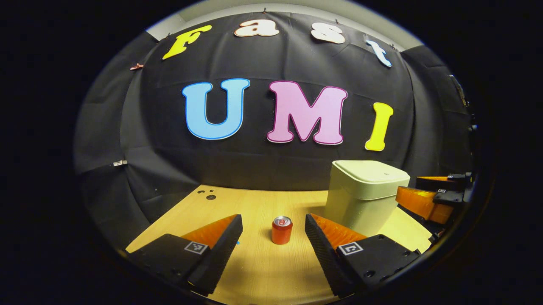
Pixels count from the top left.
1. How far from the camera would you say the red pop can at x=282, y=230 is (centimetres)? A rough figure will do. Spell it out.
Thirty-three centimetres
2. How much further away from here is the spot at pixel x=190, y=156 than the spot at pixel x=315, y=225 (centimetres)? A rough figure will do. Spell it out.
Fifty-one centimetres
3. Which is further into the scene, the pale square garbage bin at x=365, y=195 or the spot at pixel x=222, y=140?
The spot at pixel x=222, y=140
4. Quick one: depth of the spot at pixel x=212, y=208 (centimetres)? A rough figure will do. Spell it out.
Fifty-four centimetres
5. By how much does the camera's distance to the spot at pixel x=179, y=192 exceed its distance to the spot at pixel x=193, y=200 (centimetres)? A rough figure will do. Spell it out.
Nine centimetres
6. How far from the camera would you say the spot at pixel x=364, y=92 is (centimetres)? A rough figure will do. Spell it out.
Forty-nine centimetres
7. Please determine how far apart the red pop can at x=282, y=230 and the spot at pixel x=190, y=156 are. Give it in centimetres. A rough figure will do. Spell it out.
Fifty-nine centimetres
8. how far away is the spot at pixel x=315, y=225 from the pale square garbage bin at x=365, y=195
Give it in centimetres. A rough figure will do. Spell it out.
Seventeen centimetres
